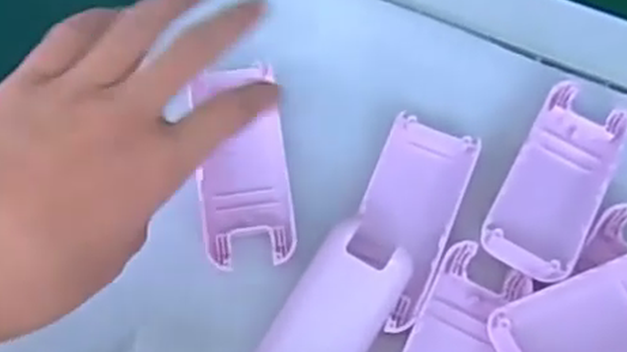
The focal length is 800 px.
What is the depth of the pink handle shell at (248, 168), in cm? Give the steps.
Opposite edges: (250, 67), (273, 264)
Physical span ≈ 9.4 cm
Span in pixels = sqrt((273 - 250)^2 + (264 - 67)^2) = 198 px
Distance = focal length * physical span / span in pixels = 800 * 9.4 / 198 = 38.0 cm
